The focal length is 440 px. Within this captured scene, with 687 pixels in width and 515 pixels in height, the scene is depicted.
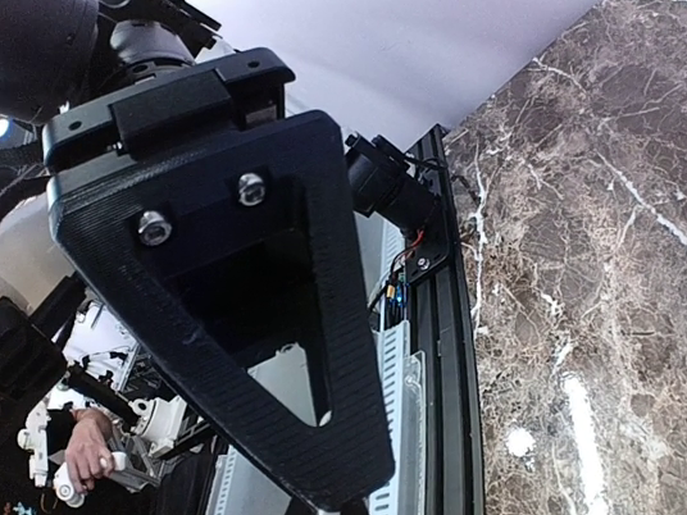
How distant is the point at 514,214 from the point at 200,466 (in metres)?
0.796

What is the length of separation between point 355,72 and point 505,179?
1.052ft

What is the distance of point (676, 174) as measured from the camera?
0.274 metres

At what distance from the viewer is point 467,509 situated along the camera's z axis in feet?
0.926

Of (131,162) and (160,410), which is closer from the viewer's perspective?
(131,162)

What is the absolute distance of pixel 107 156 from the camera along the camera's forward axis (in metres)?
0.085

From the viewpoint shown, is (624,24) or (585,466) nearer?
(585,466)

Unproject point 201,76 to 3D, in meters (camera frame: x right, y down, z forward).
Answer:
(-0.033, -0.043, 0.095)

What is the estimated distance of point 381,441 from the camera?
0.073 metres

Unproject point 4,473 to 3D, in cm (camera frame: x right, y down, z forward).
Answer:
(-73.3, 46.1, 67.0)

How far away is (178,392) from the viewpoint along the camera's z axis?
7.7 centimetres

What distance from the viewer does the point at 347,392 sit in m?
0.076

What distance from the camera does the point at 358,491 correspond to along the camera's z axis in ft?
0.227

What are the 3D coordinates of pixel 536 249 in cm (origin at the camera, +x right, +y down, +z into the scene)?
(17.6, -0.9, 37.5)

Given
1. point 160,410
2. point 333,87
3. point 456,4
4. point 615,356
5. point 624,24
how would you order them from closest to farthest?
point 615,356 < point 624,24 < point 456,4 < point 333,87 < point 160,410

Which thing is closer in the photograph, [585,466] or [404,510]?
[585,466]

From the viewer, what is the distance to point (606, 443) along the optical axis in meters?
0.226

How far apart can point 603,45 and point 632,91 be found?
11.2 cm

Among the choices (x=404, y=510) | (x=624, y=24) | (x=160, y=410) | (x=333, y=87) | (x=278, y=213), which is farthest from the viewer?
(x=160, y=410)

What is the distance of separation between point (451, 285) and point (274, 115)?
1.230 ft

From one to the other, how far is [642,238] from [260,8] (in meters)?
0.592

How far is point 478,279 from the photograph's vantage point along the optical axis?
42.1 centimetres

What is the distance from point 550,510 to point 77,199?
0.980 feet
